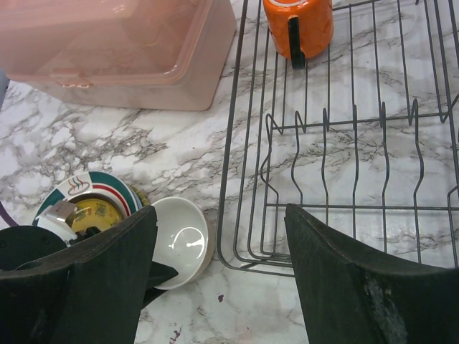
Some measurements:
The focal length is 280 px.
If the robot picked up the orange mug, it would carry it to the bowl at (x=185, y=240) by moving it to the left in the frame.
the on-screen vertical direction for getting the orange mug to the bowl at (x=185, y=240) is down
